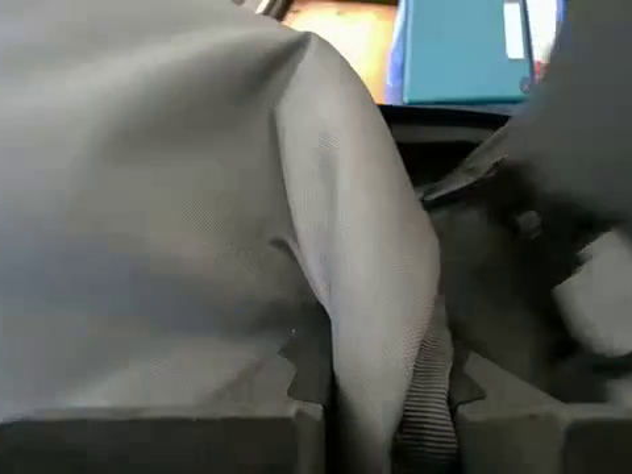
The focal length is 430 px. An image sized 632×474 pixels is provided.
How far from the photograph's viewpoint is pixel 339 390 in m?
0.07

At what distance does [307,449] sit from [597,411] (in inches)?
1.01

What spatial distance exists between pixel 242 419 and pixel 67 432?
0.01 metres

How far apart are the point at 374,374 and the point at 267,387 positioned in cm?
1.8

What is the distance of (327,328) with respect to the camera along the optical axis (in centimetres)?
8.4

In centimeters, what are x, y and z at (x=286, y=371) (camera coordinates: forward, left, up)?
(6.7, 0.5, -2.1)

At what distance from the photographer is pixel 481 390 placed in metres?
0.06

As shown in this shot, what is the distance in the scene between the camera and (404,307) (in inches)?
2.88

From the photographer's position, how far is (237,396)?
0.06 meters

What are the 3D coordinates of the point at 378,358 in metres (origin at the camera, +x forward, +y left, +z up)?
(0.069, -0.010, -0.020)

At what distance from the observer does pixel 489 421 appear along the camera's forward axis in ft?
0.17

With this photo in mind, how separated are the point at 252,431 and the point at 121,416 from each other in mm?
11

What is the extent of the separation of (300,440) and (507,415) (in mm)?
25

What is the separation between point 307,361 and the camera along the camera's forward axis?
70 mm

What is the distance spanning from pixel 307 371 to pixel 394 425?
16 mm

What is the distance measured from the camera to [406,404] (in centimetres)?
6.8

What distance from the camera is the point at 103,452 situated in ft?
0.12

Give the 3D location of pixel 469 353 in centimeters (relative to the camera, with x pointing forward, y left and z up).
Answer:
(7.3, -2.7, -2.0)
